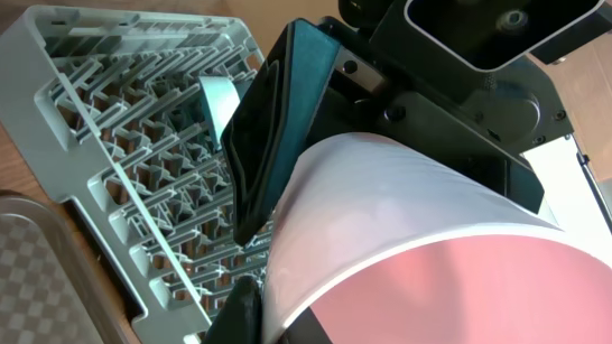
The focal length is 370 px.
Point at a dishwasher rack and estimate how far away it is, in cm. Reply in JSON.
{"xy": [86, 74], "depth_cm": 38.9}
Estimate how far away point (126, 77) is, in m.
0.504
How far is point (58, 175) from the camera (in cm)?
36.4
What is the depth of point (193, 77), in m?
0.632
